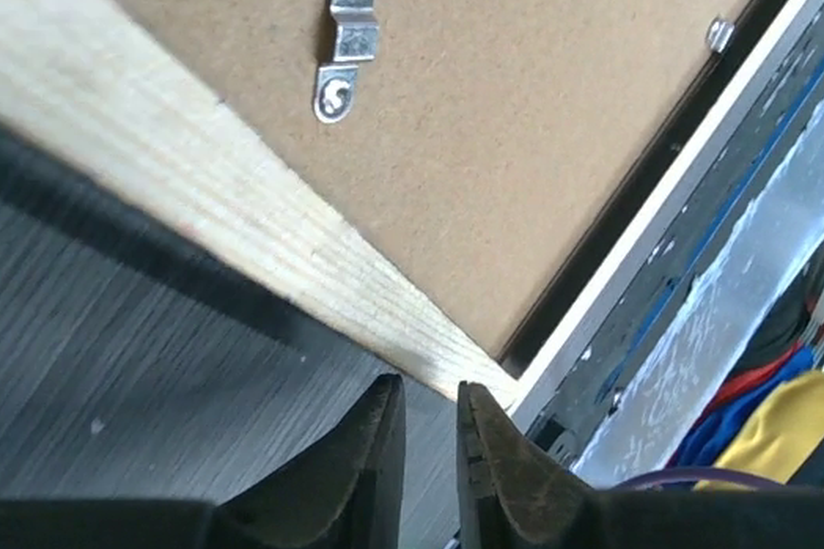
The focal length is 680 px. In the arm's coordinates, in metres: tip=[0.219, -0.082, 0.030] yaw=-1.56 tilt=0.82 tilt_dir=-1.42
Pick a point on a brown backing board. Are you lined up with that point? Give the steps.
Brown backing board: pixel (543, 49)
Spot straight below the gripper: (412, 380)
Error right in the picture: about 0.052 m
Error up in the picture: about 0.055 m
Picture right, in the arm's axes = (cos(yaw), sin(yaw)) = (cos(-1.56), sin(-1.56)) = (0.011, -1.000)
Picture up, in the arm's axes = (-sin(yaw), cos(yaw)) = (1.000, 0.011)
Move = error right * picture right + error up * picture up = 0.052 * (0.011, -1.000) + 0.055 * (1.000, 0.011) = (0.056, -0.051) m
New position = tip + move = (0.219, -0.082) + (0.056, -0.051) = (0.275, -0.133) m
Distance to move = sqrt(0.056^2 + (-0.051)^2) = 0.076 m
Lined up (within 0.02 m)? 0.076 >= 0.02, so no
